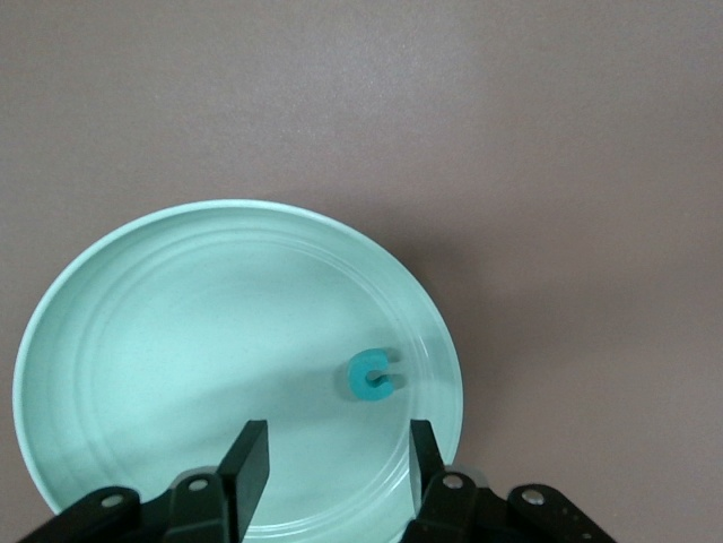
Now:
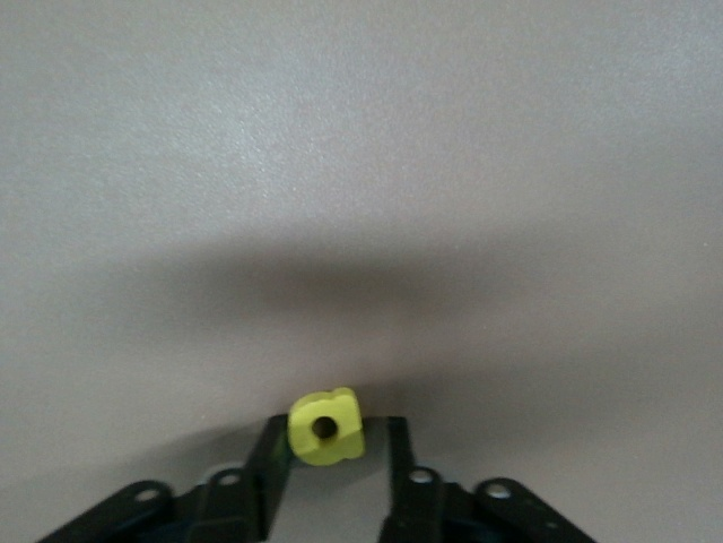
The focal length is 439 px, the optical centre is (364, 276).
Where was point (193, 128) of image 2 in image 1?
out of view
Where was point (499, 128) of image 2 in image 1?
out of view
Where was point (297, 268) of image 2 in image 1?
out of view
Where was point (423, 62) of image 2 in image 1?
out of view
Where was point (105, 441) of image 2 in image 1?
[683, 104]
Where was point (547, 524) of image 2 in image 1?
on the gripper
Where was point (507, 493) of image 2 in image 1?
on the gripper
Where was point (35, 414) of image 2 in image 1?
[643, 81]
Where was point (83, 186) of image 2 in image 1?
out of view
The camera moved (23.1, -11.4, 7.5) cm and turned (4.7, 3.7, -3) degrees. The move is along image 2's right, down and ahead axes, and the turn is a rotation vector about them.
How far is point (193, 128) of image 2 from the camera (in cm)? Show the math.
Same point in image 1: out of view, so can't triangulate
Estimated depth ≈ 13.8 cm
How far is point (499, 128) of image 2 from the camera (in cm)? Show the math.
Same point in image 1: out of view, so can't triangulate
Estimated depth ≈ 15.1 cm
